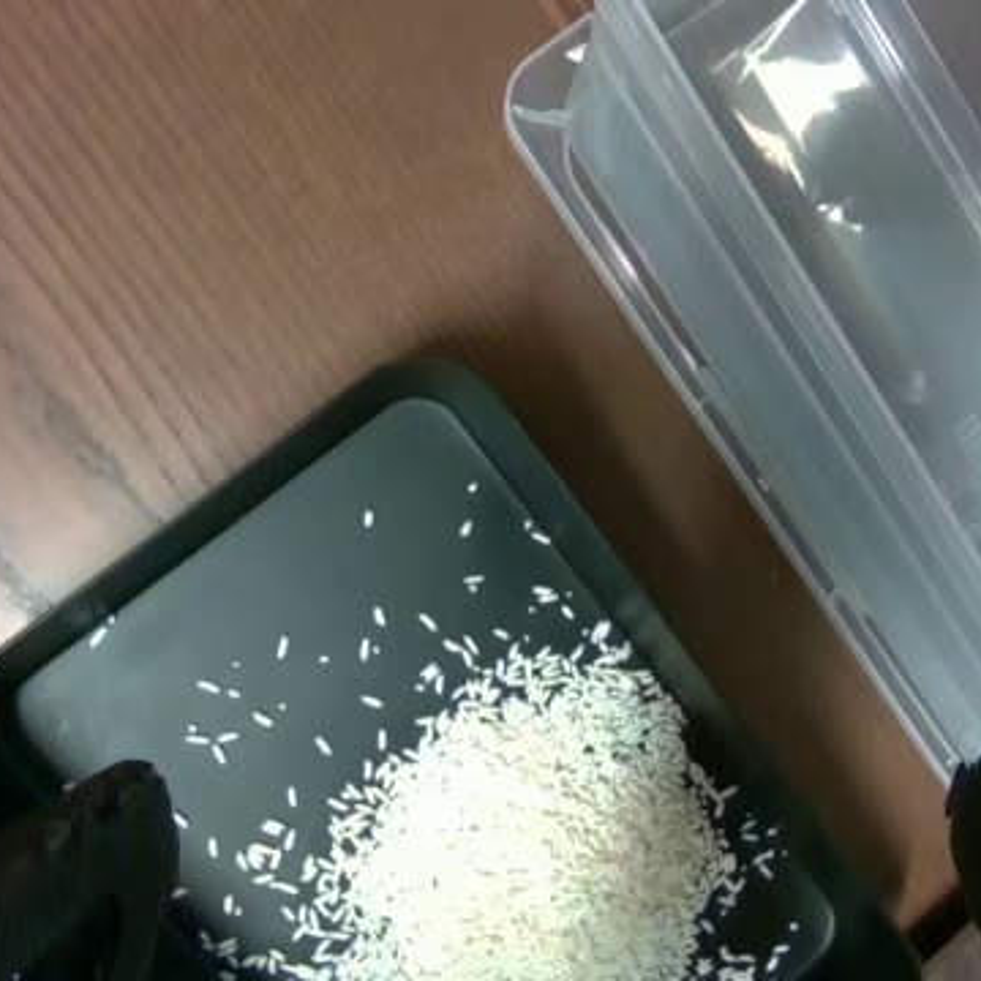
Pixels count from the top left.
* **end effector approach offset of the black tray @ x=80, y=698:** 14 cm.
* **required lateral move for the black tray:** Left.
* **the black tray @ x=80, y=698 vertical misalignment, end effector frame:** 10 cm down.
